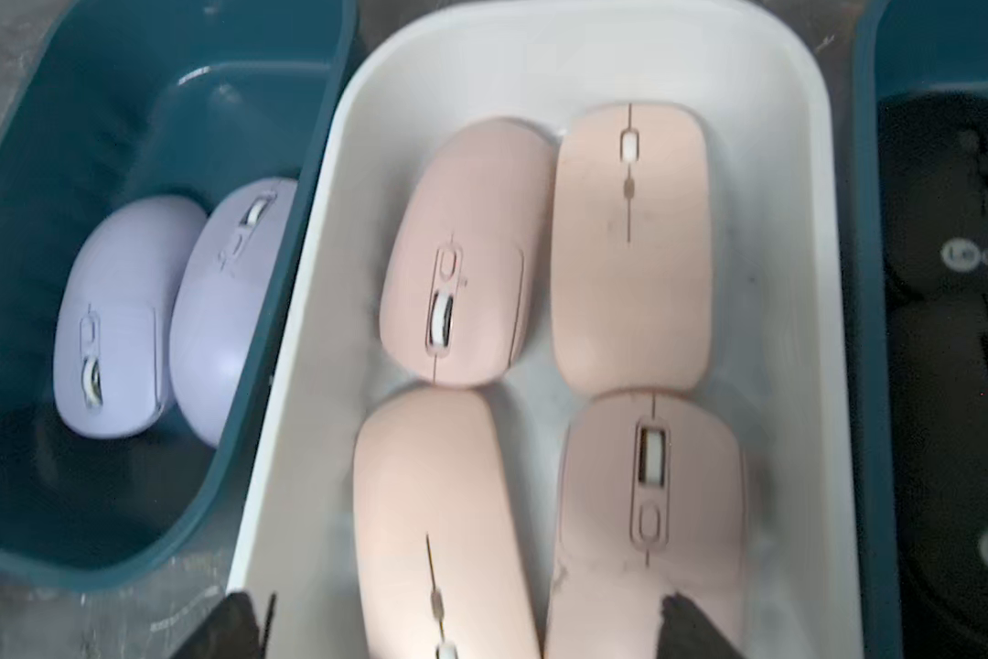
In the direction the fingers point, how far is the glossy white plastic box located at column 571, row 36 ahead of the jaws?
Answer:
It's 16.5 cm.
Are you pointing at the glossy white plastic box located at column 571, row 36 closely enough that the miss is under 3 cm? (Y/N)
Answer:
N
